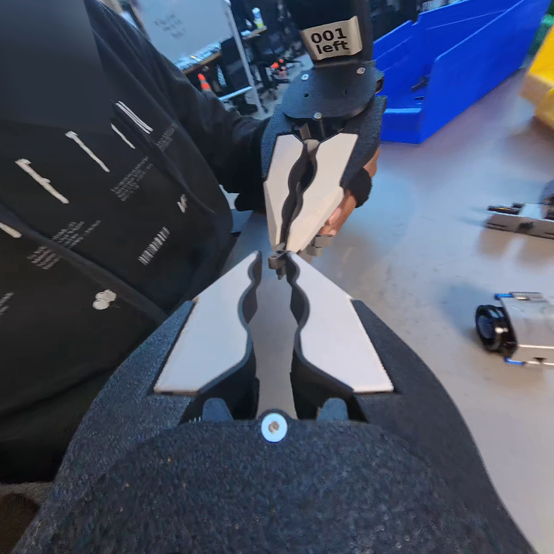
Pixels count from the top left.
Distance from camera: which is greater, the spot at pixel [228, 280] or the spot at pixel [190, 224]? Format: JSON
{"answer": "spot at pixel [190, 224]"}
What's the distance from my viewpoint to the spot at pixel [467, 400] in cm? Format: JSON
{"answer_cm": 15.2}
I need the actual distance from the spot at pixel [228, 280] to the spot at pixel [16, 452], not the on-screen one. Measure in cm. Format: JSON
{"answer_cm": 25.5}
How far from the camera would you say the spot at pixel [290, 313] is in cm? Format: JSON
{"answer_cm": 24.1}
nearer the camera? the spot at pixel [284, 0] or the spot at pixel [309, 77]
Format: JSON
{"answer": "spot at pixel [284, 0]"}
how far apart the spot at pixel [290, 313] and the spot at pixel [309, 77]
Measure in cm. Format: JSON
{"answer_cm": 20.5}
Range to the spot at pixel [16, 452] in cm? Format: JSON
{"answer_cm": 19.1}
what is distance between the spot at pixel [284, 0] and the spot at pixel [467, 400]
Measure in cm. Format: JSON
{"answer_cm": 27.4}
